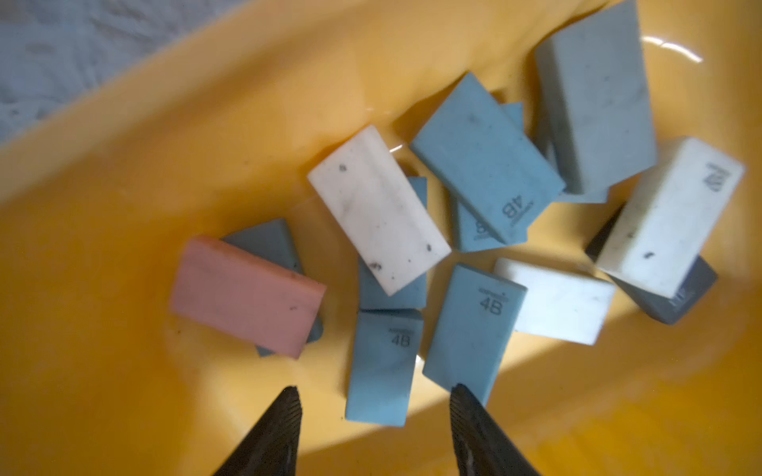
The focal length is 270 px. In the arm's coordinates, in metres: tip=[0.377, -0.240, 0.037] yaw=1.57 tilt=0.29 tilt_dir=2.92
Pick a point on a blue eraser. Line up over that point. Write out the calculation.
Blue eraser: at (390, 331)
Spot straight below the gripper: (376, 384)
Error right in the picture: about 0.005 m
Error up in the picture: about 0.021 m
Picture right, in the arm's axes = (cos(yaw), sin(yaw)) = (cos(1.57), sin(1.57)) = (0.001, 1.000)
Picture up, in the arm's axes = (-sin(yaw), cos(yaw)) = (-1.000, 0.001)
Move = error right * picture right + error up * picture up = 0.005 * (0.001, 1.000) + 0.021 * (-1.000, 0.001) = (-0.021, 0.005) m
New position = tip + move = (0.377, -0.240) + (-0.021, 0.005) = (0.356, -0.235) m
Distance to move = sqrt((-0.021)^2 + 0.005^2) = 0.022 m
Lined up already (within 0.02 m)? 0.022 >= 0.02, so no
